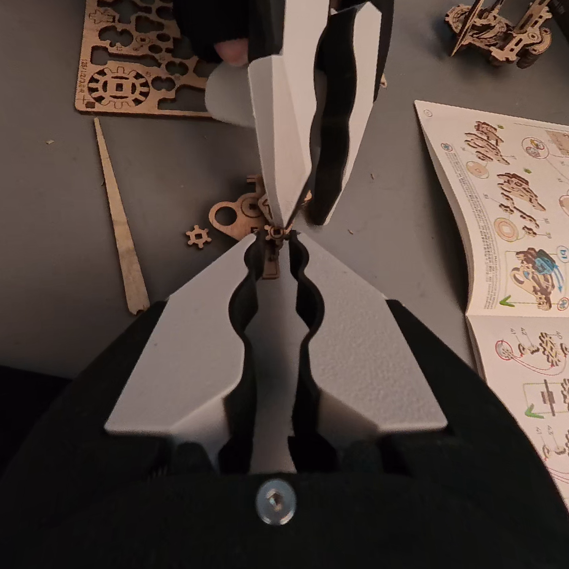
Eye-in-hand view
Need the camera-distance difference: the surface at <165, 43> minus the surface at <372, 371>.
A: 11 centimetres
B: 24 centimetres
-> A
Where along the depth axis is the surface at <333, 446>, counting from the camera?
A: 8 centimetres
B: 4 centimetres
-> A
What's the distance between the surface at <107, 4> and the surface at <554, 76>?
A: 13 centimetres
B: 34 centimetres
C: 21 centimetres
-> B
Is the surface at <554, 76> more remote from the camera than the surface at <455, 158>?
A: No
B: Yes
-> B
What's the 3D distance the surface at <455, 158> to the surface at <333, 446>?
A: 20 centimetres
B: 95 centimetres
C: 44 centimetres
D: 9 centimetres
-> A
